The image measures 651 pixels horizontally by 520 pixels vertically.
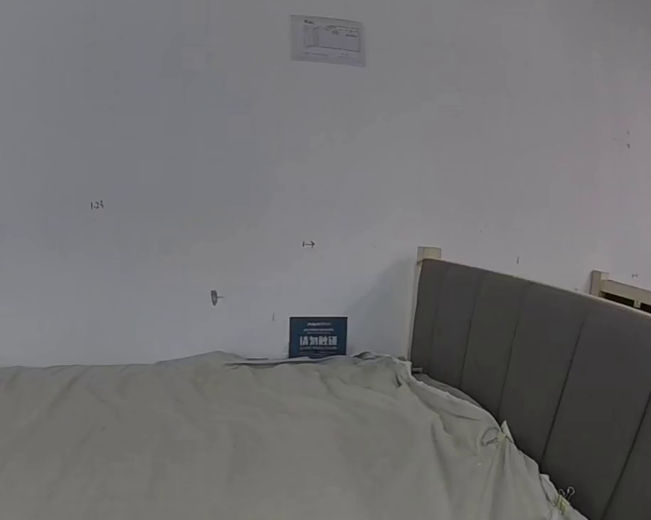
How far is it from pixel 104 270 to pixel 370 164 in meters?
0.831

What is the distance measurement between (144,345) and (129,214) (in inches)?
15.40

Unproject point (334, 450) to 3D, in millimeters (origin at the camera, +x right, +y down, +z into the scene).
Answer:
(22, 307, 608)

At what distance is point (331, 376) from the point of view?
0.981m

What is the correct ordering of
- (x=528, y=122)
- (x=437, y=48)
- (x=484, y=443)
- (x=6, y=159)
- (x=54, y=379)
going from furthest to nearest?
(x=528, y=122)
(x=437, y=48)
(x=6, y=159)
(x=54, y=379)
(x=484, y=443)

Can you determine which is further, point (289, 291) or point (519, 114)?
point (519, 114)

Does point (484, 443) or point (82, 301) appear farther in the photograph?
point (82, 301)

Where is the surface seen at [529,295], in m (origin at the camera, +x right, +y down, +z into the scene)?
(0.366, 0.044, 0.676)

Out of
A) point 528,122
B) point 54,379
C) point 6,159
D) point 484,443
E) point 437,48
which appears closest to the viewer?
point 484,443

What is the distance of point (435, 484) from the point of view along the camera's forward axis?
51.8 centimetres

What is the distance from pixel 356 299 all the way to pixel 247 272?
1.098ft

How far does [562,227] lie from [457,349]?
2.745ft

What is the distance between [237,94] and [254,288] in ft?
1.870

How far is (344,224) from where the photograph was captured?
1.199 m

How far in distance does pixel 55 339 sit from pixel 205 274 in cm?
51.2

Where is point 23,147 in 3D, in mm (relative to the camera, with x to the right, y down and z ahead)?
(-859, -399, 970)

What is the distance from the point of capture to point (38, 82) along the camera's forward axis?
3.168ft

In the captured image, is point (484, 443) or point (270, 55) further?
point (270, 55)

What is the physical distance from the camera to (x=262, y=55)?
1.112 m

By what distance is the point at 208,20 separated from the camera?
1.069 metres

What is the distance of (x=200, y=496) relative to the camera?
462 mm

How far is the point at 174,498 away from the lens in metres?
0.449

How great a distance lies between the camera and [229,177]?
111.8cm
